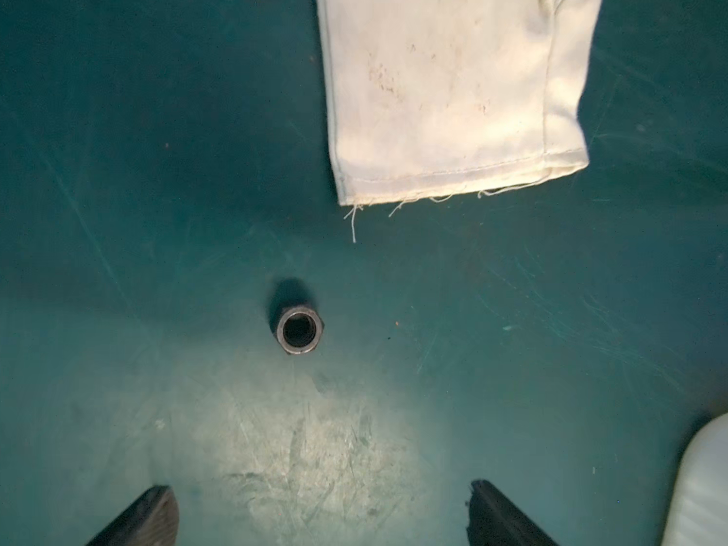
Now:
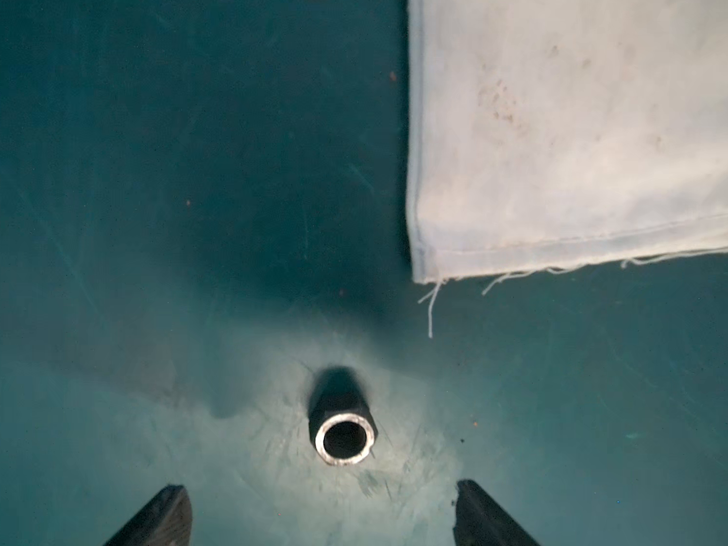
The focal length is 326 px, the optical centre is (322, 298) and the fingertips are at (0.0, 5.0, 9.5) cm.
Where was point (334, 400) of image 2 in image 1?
[288, 302]
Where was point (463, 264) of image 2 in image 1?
[371, 189]
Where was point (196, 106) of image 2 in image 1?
[172, 72]
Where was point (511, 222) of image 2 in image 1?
[400, 160]
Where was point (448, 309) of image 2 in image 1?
[366, 231]
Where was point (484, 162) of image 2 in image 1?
[378, 118]
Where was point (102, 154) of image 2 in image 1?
[97, 105]
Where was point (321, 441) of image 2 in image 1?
[281, 331]
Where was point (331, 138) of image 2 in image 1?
[272, 100]
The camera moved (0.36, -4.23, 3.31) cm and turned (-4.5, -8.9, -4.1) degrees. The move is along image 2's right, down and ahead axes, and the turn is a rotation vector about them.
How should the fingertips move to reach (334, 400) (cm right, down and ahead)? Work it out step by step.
Match in image 1: (288, 302)
Lens distortion: small
With the camera's turn undone = (288, 302) rotated by (4.5, 8.9, 4.1) degrees = (339, 276)
Parallax in y = 276 - 400 = -124 px
Pixels from centre = 276 - 298 = -22 px
Depth = (focal length · move down - pixels from centre · move ahead) / parallax = (326 · (-4.23) - (-22) · 3.31) / (-124) = (-1378.98 - (-72.82)) / (-124) = -1306.16 / (-124) = 10.5 cm
Right of the camera ≈ 0.4 cm
Down from the camera ≈ 3.1 cm
Offset = (right, down, depth) - fingertips = (0.4, 3.1, 10.5) - (0.0, 5.0, 9.5) = (0.4, -1.9, 1.0) cm
If I closed now, would that point be between the fingertips? no
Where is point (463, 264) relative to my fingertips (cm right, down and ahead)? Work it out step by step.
Match in image 1: (371, 189)
Lens distortion: small, but non-square pixels can throw off triangulation
Depth ≈ 10.2 cm
Right of the camera = (x - centre x) · depth / focal length = (463 - 322) · 10.2 / 326 = 4.4 cm
Down from the camera = (y - centre y) · depth / focal length = (264 - 298) · 10.2 / 326 = -1.1 cm
Offset = (right, down, depth) - fingertips = (4.4, -1.1, 10.2) - (0.0, 5.0, 9.5) = (4.4, -6.1, 0.7) cm
If I closed now, would that point be between the fingertips? no
